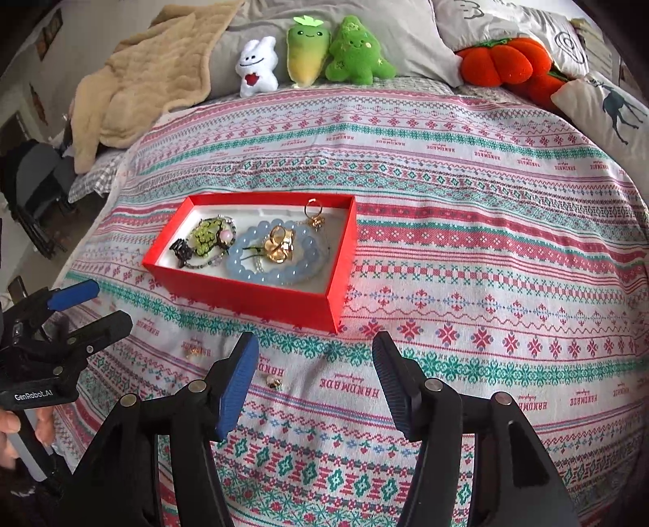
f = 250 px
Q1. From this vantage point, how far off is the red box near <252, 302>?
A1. 0.179 m

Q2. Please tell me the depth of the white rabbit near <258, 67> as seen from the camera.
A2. 0.473 m

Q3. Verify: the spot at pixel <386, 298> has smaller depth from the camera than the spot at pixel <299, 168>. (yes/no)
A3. Yes

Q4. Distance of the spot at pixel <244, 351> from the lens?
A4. 0.095 m

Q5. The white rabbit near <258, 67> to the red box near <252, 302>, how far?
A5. 0.644 m

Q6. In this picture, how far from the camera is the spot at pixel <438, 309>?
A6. 0.175 m

